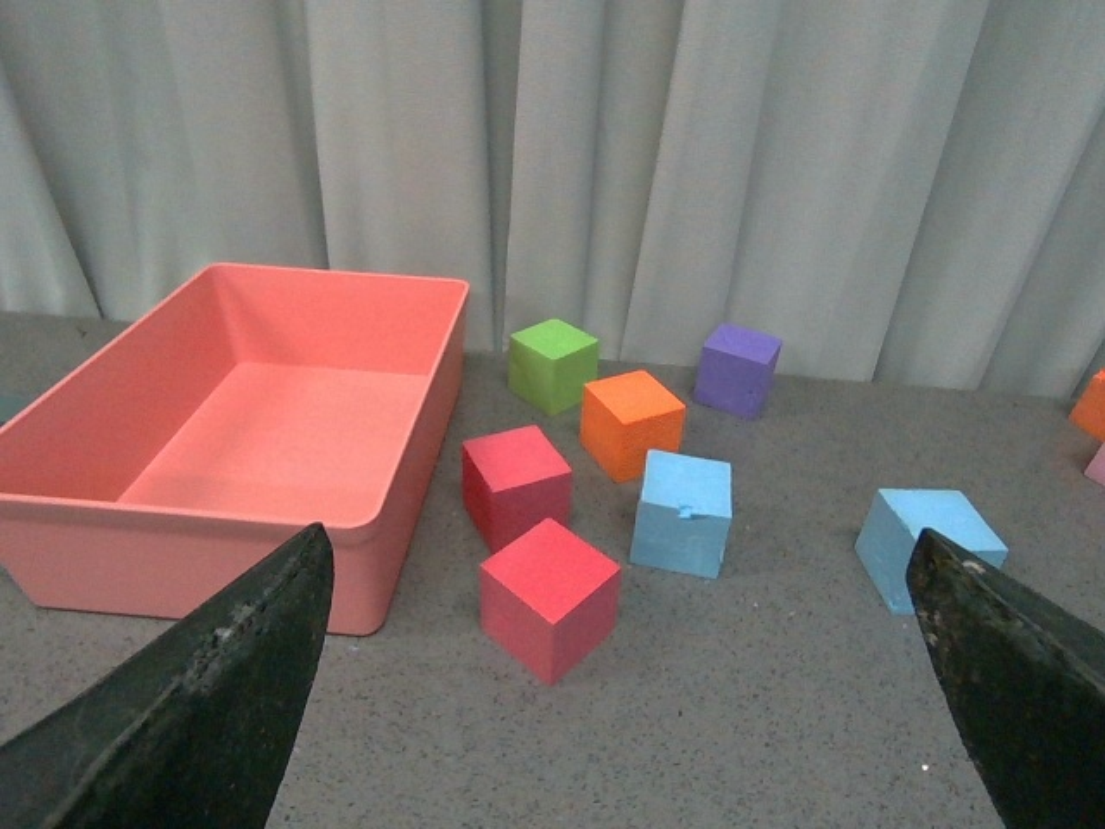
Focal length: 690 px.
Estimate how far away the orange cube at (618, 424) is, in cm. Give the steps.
Real size ≈ 8.2 cm
Endpoints: (586, 447), (668, 392)
Apparent size = √((668 − 586)² + (447 − 392)²) = 99 px
Depth = focal length × real size / apparent size = 690 × 8.2 / 99 = 57.2 cm
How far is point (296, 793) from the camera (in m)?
0.339
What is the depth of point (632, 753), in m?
0.366
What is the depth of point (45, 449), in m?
0.431
